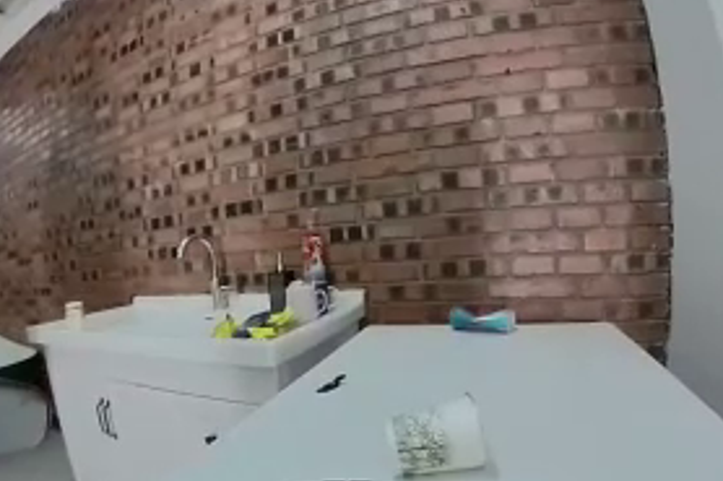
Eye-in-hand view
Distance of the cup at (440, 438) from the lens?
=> around 32.2 centimeters
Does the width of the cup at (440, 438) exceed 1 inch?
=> yes
